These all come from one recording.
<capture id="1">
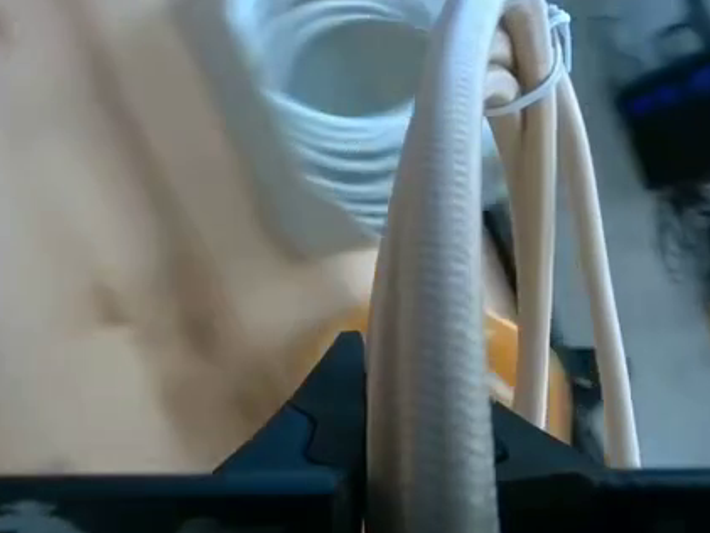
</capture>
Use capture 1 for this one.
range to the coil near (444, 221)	7 centimeters
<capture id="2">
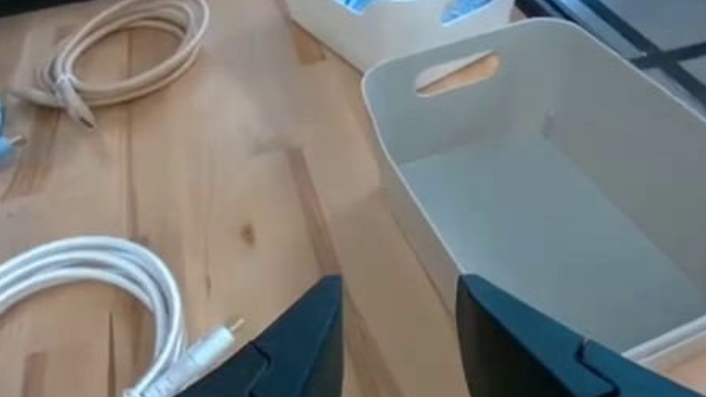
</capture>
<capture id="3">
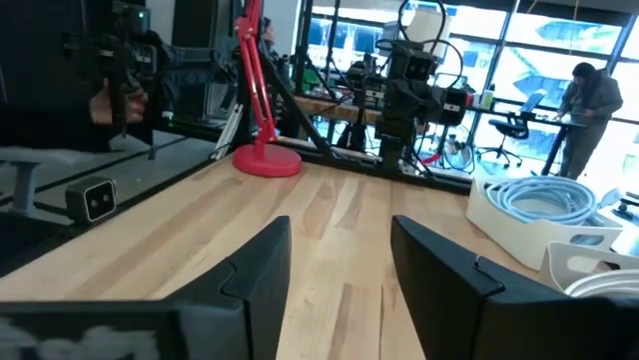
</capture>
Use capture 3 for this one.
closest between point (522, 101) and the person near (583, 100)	The person near (583, 100)
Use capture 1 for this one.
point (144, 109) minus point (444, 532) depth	23 centimeters
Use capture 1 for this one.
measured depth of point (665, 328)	229 centimeters
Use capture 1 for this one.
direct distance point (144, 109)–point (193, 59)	5 centimeters
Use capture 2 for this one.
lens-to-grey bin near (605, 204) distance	31 centimeters
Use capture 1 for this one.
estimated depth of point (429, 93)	8 centimeters
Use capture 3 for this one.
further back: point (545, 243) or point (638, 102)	Point (638, 102)
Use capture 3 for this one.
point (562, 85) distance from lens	378 centimeters
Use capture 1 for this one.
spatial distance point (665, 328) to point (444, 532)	258 centimeters
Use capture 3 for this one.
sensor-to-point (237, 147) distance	77 centimeters
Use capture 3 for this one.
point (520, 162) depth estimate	385 centimeters
